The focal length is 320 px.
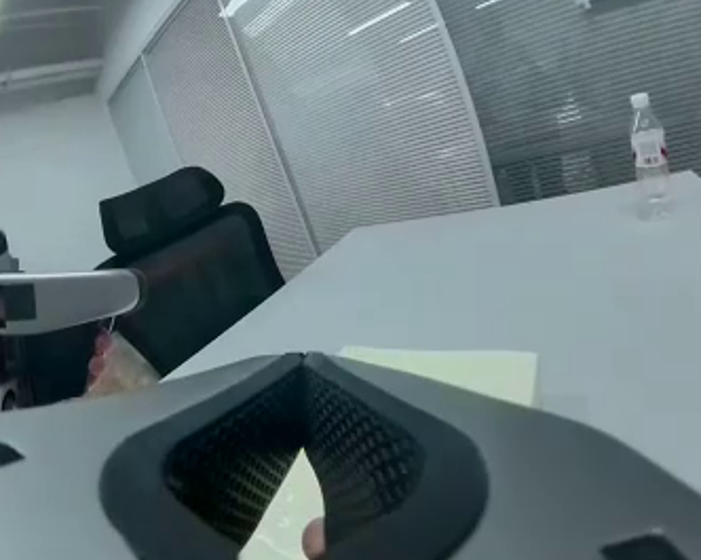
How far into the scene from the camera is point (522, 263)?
55.5 cm

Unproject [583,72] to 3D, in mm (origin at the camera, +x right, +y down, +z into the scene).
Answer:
(834, -655, 841)

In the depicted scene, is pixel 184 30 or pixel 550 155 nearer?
pixel 550 155

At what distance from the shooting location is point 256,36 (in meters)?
1.332

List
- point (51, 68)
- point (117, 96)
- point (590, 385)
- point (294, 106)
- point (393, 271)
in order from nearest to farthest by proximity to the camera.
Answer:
point (590, 385), point (393, 271), point (294, 106), point (51, 68), point (117, 96)

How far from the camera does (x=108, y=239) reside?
1.977 feet

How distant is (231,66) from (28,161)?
2.479m

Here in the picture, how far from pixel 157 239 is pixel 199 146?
5.425 ft

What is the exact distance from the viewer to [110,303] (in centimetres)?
13.4

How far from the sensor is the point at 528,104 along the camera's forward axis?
992 millimetres

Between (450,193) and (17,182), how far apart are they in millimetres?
3651

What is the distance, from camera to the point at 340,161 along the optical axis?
1504 millimetres

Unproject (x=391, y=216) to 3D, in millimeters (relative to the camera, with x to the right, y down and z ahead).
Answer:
(203, -301, 1530)

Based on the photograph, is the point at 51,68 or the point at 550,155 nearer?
the point at 550,155

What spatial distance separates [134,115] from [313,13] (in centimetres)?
218.6

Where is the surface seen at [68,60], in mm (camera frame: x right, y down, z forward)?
(-2812, -2065, 1966)

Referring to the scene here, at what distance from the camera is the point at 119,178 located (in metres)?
2.732

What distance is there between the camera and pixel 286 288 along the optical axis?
82.3cm

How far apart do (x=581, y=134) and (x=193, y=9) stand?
2.227 m

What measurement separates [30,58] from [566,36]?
4119 mm

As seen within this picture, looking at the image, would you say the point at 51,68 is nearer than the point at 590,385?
No

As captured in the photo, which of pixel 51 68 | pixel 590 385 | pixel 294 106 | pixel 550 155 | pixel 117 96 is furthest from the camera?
pixel 117 96

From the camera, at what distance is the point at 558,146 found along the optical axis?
102.3 cm
